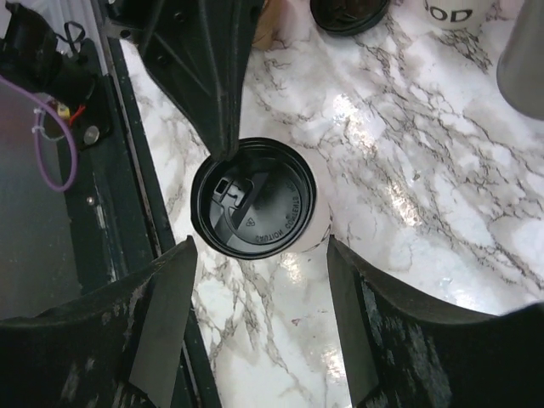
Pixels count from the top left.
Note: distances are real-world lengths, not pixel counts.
Distance (point column 126, row 19, point column 473, row 184)	0.300 metres
shallower of point column 65, row 35 and point column 337, row 56	Point column 337, row 56
measured depth of point column 126, row 19	0.191 metres
farther object (point column 81, row 386 | point column 473, row 184)	Point column 473, row 184
range to point column 282, row 14	0.419 metres
true distance point column 388, row 87 to point column 282, row 14	0.177 metres
distance from camera to point column 388, row 87	0.347 metres
